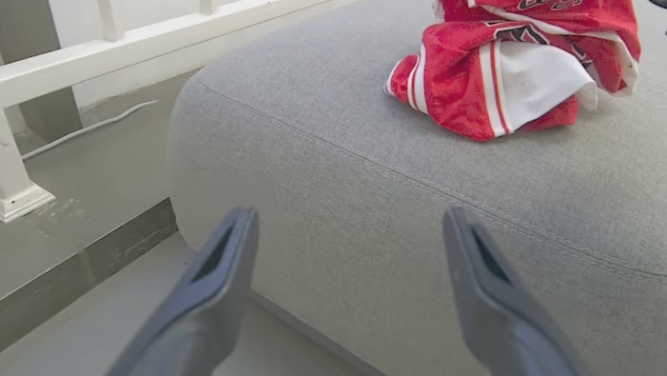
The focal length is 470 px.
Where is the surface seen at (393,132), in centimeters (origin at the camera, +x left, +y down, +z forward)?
(-5.1, -4.8, 39.8)

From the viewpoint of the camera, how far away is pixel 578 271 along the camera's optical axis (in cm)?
32.8

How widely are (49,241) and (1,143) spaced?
0.456 ft

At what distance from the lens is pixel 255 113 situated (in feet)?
1.44

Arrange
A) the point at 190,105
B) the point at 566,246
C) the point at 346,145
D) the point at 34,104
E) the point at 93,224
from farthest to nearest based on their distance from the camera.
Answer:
the point at 34,104, the point at 93,224, the point at 190,105, the point at 346,145, the point at 566,246

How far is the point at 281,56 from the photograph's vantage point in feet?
1.59

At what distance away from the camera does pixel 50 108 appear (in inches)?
31.54

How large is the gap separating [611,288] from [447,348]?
5.43 inches

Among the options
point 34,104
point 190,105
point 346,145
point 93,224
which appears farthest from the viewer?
point 34,104

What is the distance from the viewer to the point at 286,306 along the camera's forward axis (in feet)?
1.64

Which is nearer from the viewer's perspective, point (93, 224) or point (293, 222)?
point (293, 222)

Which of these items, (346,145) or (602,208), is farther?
(346,145)

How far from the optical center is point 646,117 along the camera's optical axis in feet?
1.44

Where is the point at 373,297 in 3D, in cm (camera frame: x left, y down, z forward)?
(-3.6, 9.8, 41.2)

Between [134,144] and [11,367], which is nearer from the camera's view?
[11,367]

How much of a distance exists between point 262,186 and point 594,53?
309mm

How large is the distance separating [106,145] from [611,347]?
0.77m

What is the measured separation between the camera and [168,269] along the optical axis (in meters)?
0.67

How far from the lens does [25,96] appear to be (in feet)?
1.94

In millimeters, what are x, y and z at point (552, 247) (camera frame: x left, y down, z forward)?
(-159, 43, 335)

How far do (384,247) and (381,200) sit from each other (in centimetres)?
4.0

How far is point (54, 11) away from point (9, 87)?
26.8cm

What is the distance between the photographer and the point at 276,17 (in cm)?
95.2
